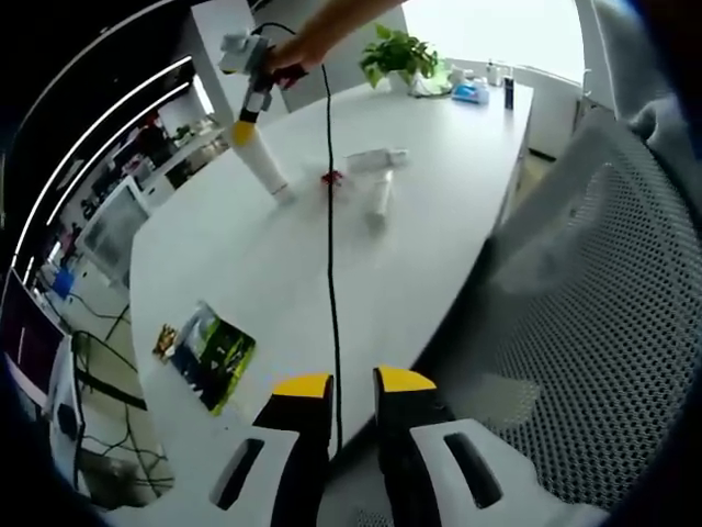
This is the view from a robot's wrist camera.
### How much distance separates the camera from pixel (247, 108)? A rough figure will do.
0.25 m.

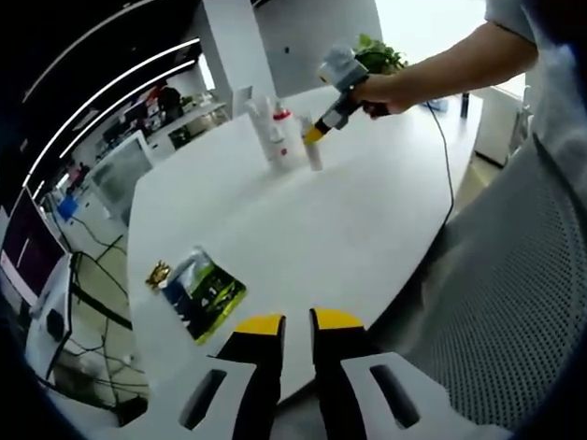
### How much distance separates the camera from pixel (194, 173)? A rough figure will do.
0.60 m.

